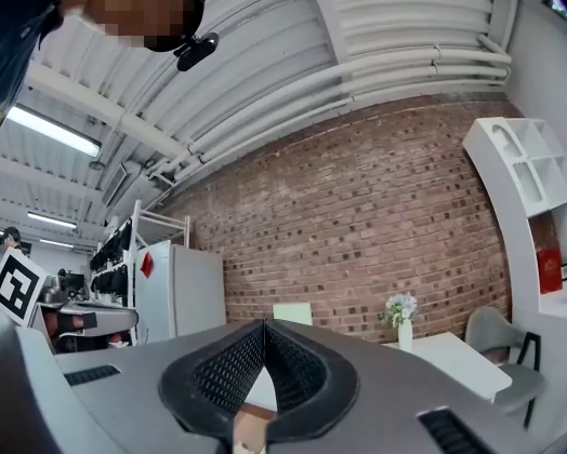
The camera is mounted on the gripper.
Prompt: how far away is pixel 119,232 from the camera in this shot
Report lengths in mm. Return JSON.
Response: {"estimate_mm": 1074}

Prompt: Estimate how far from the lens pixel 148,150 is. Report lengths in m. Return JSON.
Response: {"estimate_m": 1.598}

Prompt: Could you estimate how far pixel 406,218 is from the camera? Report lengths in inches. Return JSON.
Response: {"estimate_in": 37.0}

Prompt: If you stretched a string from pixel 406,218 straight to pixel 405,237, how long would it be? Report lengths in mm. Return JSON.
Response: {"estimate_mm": 121}

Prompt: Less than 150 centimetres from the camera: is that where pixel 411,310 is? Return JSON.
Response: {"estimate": true}

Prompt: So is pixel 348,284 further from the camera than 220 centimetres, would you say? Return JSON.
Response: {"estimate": false}

